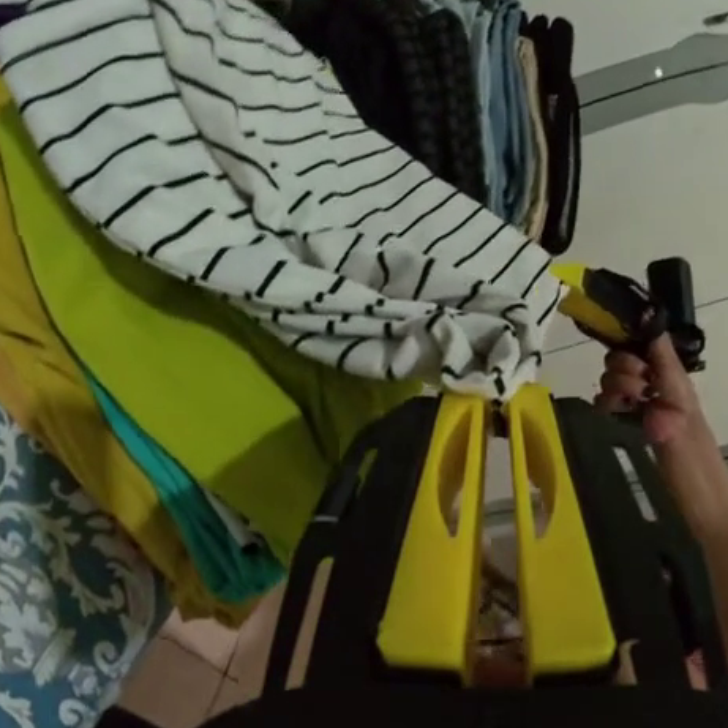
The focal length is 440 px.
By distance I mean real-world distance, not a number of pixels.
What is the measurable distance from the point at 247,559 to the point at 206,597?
53mm

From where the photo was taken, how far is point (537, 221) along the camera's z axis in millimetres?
677

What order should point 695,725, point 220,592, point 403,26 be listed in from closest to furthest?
point 695,725
point 220,592
point 403,26

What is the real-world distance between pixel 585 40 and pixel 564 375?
904 mm

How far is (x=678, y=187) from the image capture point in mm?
938

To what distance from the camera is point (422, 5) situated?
608 mm

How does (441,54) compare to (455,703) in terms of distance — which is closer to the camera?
(455,703)

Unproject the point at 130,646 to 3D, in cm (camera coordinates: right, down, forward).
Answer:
(-21.0, 21.9, 30.6)

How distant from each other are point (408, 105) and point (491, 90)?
0.172 meters

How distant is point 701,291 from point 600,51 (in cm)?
73.5

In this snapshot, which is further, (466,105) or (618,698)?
(466,105)

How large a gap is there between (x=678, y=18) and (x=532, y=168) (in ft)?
2.404

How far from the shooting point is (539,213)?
2.222ft

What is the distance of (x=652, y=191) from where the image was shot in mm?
974

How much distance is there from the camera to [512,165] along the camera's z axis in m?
0.657

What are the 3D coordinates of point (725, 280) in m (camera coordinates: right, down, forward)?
(1.013, -0.272, 0.985)

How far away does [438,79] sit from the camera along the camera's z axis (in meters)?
0.596

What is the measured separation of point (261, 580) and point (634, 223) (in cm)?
121.6

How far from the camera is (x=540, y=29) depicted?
2.041 feet

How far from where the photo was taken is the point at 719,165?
86.1 centimetres

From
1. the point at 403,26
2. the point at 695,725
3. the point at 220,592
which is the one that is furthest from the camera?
the point at 403,26

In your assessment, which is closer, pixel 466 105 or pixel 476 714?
pixel 476 714

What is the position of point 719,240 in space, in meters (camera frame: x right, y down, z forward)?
(0.955, -0.376, 0.948)
